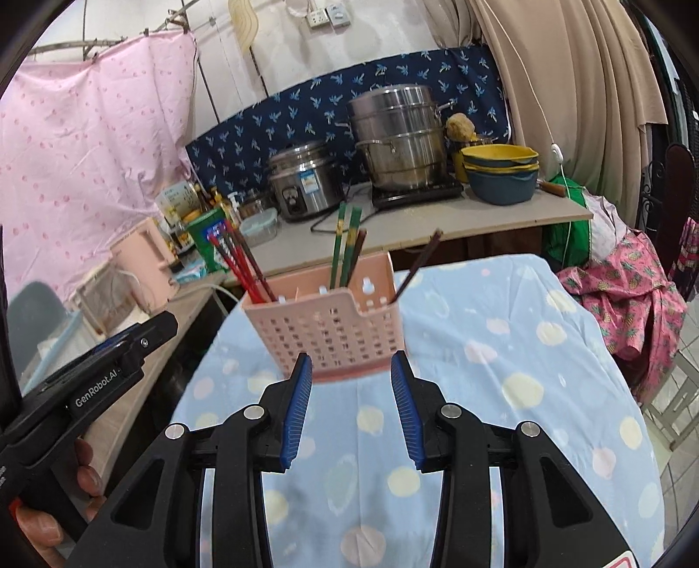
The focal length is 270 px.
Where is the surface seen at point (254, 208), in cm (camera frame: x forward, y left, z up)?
(103.4, 40.2, 35.2)

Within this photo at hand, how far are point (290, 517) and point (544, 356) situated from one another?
36.8cm

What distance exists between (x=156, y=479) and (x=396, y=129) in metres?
0.79

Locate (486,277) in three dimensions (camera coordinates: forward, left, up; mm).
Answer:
(455, -249, 30)

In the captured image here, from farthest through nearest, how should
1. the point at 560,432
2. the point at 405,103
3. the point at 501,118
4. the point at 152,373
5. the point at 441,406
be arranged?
the point at 501,118 → the point at 405,103 → the point at 152,373 → the point at 560,432 → the point at 441,406

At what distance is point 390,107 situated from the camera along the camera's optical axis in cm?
60.0

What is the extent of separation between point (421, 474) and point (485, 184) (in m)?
0.68

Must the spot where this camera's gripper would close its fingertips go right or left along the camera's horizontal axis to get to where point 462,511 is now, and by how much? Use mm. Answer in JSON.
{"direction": "right", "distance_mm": 23}

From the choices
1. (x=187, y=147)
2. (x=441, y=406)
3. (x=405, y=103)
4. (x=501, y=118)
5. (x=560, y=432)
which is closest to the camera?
(x=441, y=406)

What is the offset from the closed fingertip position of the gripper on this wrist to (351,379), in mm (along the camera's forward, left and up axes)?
(228, 0, -80)

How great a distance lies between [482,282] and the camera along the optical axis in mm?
450

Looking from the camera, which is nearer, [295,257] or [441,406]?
[441,406]

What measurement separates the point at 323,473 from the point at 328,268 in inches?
9.75

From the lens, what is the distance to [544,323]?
33.0 centimetres

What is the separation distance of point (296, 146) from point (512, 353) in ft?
2.85

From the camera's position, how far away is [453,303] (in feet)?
1.40

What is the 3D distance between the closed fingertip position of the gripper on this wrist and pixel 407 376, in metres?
0.04

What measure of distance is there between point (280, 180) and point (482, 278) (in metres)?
0.70

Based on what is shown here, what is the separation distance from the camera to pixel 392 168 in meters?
0.71

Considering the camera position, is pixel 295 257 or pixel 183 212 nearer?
pixel 295 257

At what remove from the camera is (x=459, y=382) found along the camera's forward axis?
0.31 metres

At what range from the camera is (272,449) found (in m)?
0.06

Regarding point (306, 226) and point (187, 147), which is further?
point (187, 147)

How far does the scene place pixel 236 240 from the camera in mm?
331

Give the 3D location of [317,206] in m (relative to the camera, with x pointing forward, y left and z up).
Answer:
(0.879, 0.114, 0.293)

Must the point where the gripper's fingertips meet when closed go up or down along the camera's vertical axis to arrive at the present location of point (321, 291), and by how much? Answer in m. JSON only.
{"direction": "up", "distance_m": 0.040}

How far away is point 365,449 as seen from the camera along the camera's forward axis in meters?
0.27
